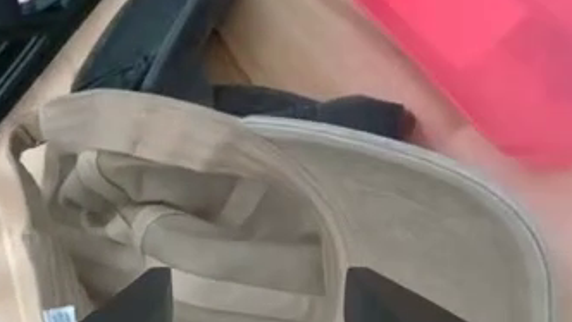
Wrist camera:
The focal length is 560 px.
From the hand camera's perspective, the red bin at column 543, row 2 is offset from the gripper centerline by 50 millimetres up.
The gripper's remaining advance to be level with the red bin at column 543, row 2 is 193 millimetres.
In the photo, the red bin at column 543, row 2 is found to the right of the gripper.
